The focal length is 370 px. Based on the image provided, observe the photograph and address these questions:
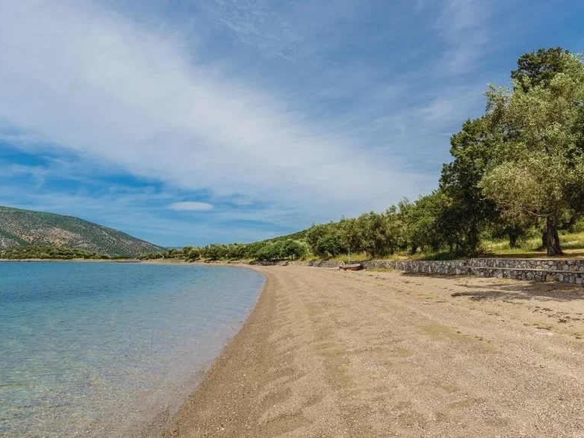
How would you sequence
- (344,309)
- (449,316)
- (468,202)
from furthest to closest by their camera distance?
(468,202) → (344,309) → (449,316)

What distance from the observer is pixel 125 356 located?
14525mm

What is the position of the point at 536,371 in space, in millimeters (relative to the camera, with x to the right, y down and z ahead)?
(5652, 3546, 8563)

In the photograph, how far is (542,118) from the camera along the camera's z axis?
2482 cm

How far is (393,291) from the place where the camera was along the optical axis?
26.3 metres

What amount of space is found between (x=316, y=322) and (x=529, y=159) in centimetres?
1672

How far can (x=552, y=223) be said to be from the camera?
112 ft

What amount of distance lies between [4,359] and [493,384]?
17124 mm

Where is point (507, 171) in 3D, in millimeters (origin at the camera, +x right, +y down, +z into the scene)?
(14269, -3172, 24498)

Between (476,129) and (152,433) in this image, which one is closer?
(152,433)

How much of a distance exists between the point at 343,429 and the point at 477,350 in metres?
5.92

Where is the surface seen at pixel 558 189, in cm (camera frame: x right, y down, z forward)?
(1512, -164, 2097)

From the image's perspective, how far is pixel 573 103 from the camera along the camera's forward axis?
24.9 m

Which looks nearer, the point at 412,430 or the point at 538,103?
the point at 412,430

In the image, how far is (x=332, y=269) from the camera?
68208mm

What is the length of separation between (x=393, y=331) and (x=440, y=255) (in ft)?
134

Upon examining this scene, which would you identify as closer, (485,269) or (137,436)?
(137,436)

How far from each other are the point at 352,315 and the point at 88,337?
13.2 metres

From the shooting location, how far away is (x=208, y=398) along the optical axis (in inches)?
383

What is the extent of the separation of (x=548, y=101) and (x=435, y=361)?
78.6ft

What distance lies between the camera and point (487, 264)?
116ft

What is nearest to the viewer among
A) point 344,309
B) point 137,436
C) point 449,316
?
point 137,436

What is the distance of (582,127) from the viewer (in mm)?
21240
